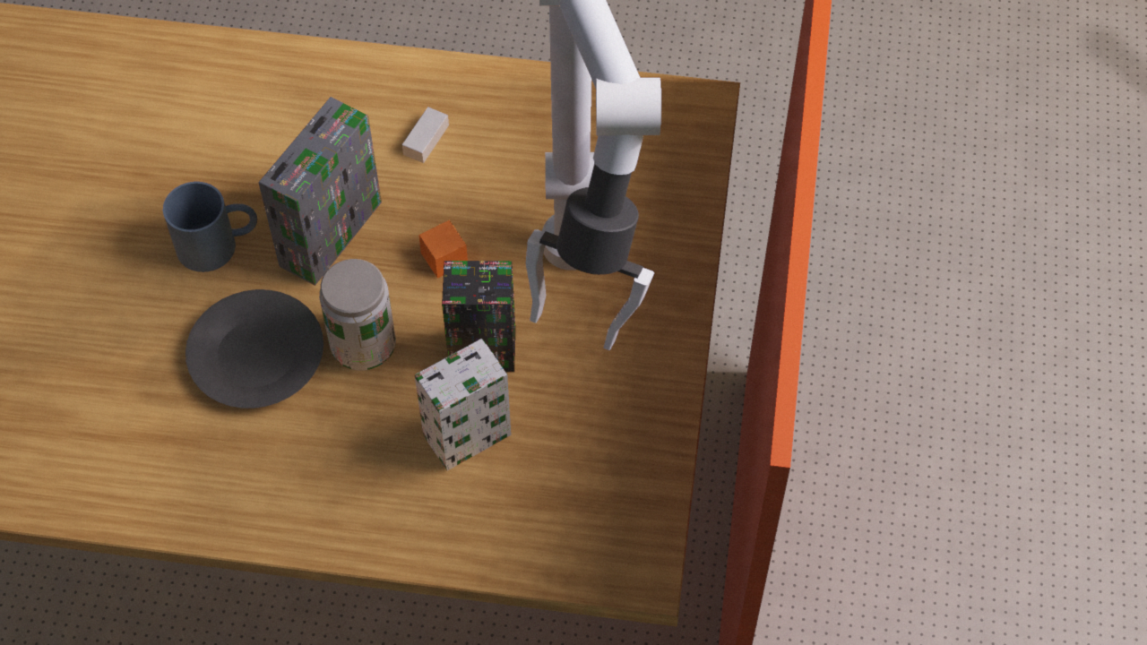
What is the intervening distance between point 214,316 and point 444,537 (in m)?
0.436

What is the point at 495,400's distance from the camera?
2.302 meters

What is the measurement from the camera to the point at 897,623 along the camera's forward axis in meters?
3.160

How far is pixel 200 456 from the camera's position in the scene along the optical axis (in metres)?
2.387

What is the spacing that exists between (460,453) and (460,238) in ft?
1.008

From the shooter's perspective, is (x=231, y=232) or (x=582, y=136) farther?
(x=231, y=232)

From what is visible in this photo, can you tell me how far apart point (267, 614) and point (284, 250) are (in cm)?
91.0

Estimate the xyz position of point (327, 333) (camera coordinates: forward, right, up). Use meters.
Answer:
(2.415, -0.312, -0.014)

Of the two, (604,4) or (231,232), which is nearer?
(604,4)

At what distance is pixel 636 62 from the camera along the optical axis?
12.371 ft

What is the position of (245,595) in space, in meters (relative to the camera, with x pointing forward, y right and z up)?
(3.187, -0.550, -0.457)

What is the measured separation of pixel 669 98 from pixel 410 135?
14.52 inches

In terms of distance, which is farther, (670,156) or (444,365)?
(670,156)

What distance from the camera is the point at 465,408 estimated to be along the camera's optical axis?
2.274 metres

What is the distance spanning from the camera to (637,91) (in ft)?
6.337

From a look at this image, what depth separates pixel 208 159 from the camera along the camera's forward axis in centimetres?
262.2

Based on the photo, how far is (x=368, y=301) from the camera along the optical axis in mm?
2334
